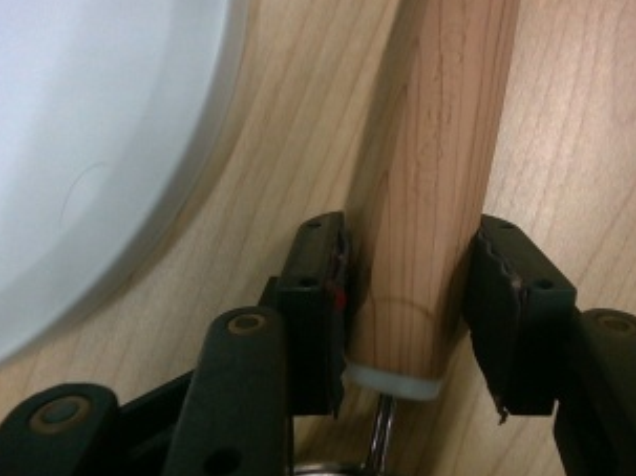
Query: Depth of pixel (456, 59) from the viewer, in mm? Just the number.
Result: 82
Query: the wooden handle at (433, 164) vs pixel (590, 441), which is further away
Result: wooden handle at (433, 164)
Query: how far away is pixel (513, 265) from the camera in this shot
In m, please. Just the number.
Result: 0.074
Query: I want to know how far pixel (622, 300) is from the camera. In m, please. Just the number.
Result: 0.105
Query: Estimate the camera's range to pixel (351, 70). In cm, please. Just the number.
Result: 10.9
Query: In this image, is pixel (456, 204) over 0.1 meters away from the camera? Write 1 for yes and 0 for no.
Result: 0
